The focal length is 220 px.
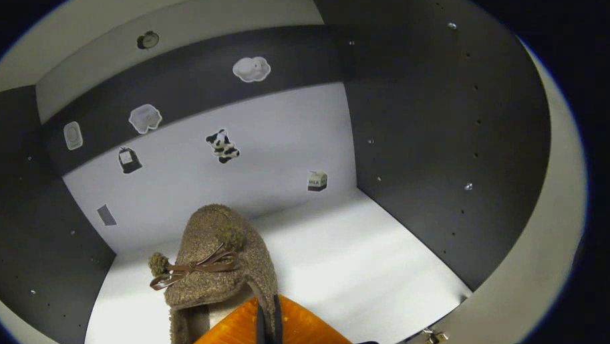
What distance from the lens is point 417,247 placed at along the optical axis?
23.1 centimetres

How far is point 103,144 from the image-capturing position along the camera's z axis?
202 millimetres

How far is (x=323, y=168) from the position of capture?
1.167ft

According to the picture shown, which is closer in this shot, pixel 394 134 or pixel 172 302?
pixel 172 302

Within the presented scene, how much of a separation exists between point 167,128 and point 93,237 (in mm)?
270

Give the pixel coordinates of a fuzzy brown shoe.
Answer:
(217,258)

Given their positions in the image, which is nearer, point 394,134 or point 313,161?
point 394,134

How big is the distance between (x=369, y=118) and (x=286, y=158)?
0.464 ft

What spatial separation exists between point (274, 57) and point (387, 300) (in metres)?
0.361

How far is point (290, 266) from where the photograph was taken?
0.239 m

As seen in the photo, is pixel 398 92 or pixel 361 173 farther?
pixel 361 173

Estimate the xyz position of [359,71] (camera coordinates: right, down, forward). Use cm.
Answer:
(7.8, -15.4, 25.1)

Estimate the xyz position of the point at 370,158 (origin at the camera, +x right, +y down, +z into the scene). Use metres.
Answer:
(0.103, -0.024, 0.320)

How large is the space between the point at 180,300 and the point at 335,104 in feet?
1.102

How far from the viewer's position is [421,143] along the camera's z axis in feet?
0.658

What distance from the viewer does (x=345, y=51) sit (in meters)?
0.253

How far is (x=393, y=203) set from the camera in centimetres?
28.8

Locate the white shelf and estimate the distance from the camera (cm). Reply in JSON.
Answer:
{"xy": [371, 264], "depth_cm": 22.4}

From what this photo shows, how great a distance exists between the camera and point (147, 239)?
282 mm
